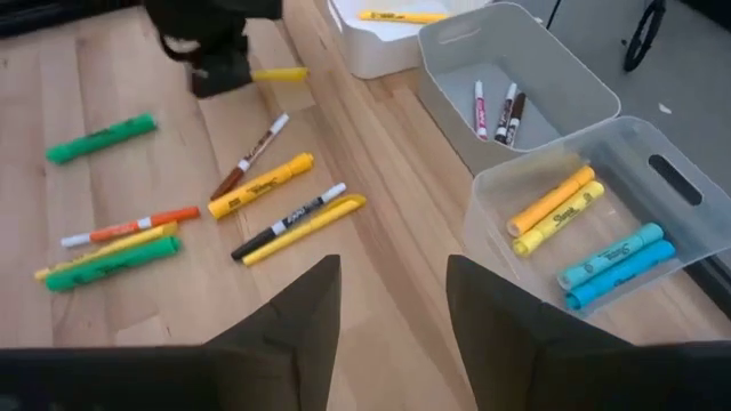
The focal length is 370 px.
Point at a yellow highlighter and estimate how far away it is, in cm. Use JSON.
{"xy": [348, 203], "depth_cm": 38.7}
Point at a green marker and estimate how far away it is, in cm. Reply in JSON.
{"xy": [141, 125], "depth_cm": 43.5}
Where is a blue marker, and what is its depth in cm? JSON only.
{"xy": [658, 251], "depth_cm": 34.6}
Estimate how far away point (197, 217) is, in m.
0.39
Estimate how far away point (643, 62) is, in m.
1.69
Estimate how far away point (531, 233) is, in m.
0.36
